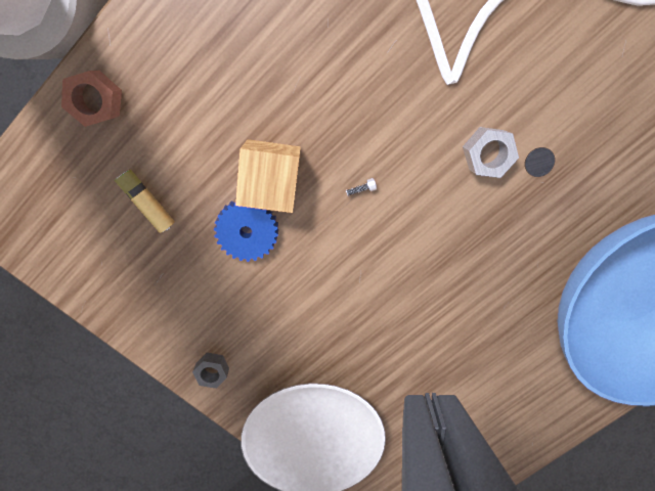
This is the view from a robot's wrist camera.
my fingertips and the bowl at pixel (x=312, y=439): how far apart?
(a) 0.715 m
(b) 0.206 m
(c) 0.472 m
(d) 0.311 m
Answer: d
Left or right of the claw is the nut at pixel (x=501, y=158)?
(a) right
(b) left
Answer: a
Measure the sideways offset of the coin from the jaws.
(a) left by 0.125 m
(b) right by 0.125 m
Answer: b
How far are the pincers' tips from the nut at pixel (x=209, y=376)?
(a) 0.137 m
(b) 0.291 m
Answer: b
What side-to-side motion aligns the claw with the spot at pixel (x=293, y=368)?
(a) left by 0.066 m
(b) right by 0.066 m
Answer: a
